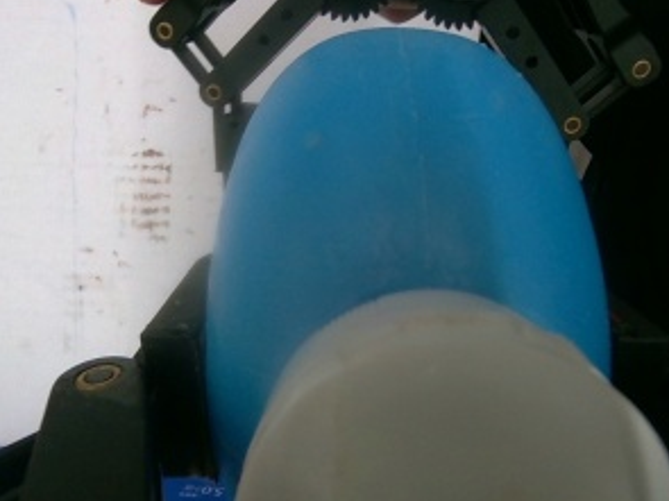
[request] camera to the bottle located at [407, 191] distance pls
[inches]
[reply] 3.1
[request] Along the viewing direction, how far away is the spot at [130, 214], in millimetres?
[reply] 391
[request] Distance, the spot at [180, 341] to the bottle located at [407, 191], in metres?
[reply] 0.047
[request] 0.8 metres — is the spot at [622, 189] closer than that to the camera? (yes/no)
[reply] yes
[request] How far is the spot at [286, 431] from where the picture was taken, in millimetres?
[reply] 58
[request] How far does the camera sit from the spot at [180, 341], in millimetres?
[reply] 86
